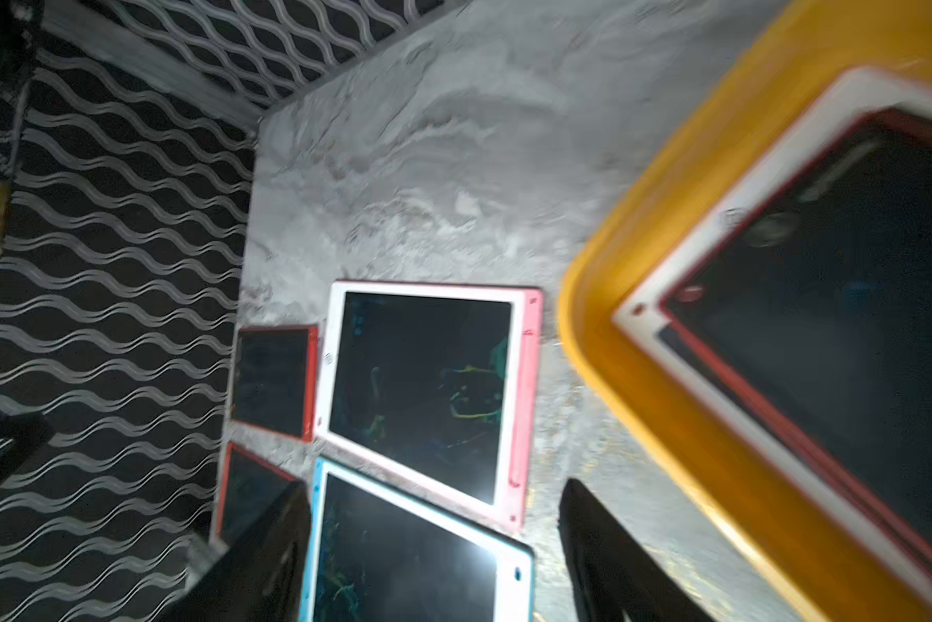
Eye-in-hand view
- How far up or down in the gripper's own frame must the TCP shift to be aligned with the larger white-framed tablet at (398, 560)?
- down by 285 mm
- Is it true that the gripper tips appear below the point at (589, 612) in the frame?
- no
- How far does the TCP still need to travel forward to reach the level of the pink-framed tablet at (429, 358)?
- about 239 mm
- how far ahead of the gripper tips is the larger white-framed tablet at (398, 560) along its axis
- about 146 mm
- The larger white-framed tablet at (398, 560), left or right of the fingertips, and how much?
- left by 43 mm
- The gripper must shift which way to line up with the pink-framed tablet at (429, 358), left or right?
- left
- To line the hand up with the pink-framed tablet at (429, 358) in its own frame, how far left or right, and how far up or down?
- left by 13 mm, down by 120 mm
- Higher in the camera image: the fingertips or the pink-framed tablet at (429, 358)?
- the pink-framed tablet at (429, 358)
